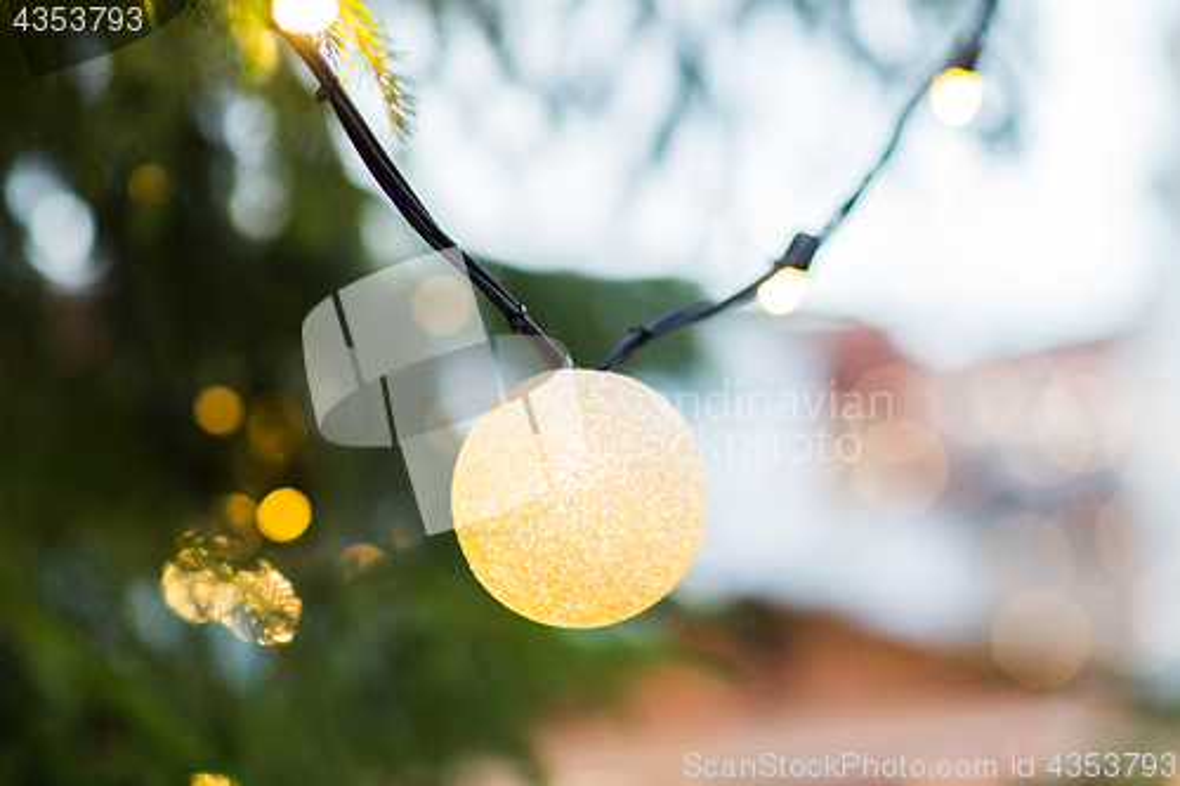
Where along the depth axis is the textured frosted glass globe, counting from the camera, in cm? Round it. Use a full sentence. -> The textured frosted glass globe sits 19 cm from the camera.
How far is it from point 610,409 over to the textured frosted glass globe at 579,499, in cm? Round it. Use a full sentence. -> distance from point 610,409 to the textured frosted glass globe at 579,499 is roughly 2 cm
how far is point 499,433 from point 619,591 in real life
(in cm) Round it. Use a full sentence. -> The Euclidean distance from point 619,591 to point 499,433 measures 5 cm.
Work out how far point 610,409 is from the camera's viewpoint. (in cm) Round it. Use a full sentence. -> From the lens, point 610,409 is about 19 cm away.
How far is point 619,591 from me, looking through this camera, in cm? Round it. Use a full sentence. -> Judging by eye, point 619,591 is 19 cm from the camera.
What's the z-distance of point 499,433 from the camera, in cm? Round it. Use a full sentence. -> The camera is separated from point 499,433 by 19 cm.
